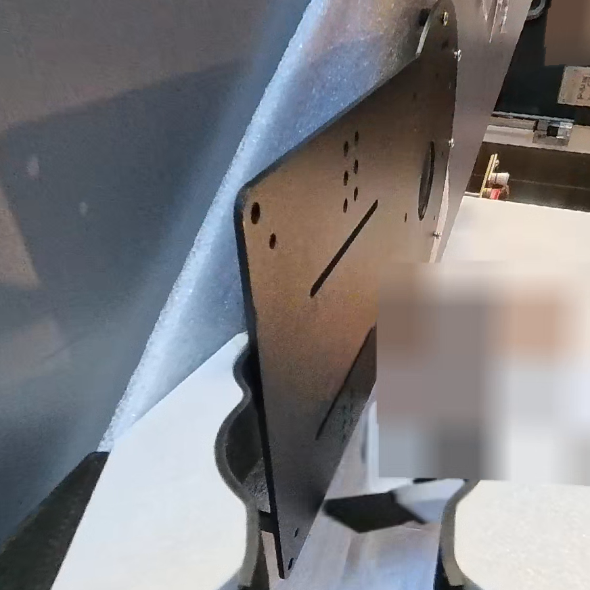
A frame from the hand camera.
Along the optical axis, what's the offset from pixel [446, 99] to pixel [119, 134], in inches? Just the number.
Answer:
-7.7
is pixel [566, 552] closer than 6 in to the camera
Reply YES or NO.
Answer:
YES
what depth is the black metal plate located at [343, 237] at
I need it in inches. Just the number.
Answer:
6.4
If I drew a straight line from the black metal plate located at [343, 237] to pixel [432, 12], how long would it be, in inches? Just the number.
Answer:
5.7
